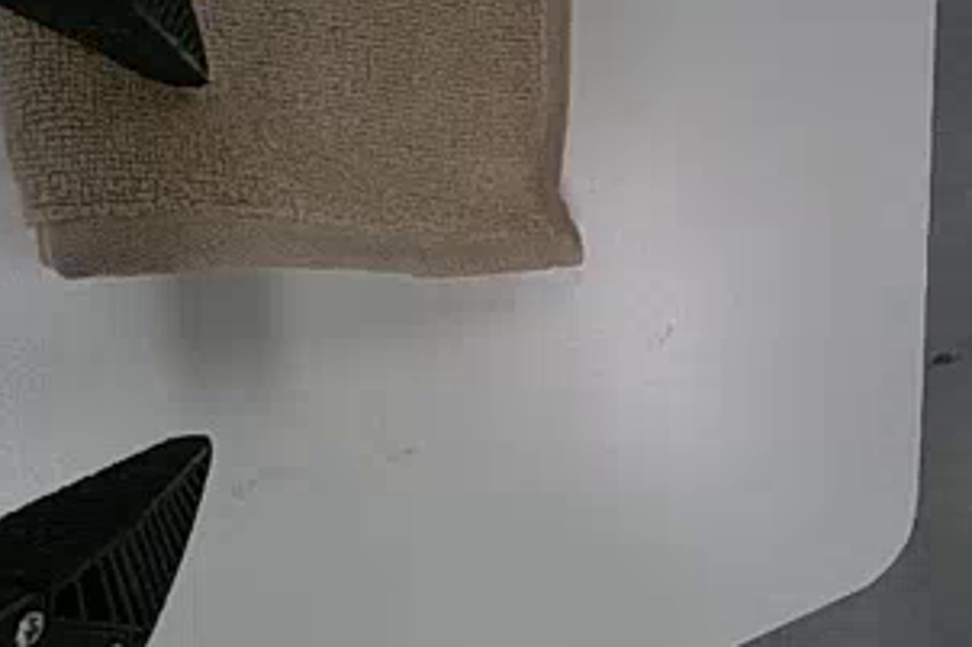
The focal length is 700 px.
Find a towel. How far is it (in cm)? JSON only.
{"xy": [355, 69], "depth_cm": 20.5}
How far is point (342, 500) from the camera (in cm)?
23.4
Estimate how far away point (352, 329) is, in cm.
22.8
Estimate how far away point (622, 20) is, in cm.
25.5
